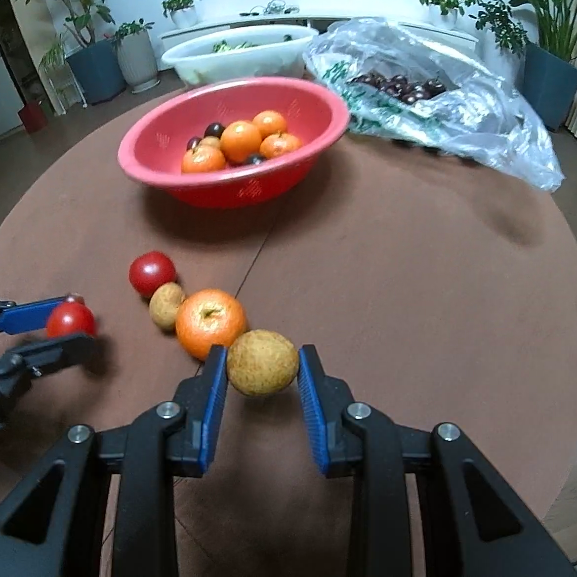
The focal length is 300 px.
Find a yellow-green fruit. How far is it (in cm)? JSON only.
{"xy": [261, 359], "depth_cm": 10.6}
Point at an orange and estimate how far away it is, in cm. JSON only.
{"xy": [212, 317], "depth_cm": 15.0}
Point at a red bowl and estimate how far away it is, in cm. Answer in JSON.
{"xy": [151, 149], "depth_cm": 25.0}
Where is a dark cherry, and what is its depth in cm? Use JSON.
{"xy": [215, 129], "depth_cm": 27.4}
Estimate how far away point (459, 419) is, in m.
0.12
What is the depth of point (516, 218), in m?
0.20
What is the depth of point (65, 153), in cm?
38.7
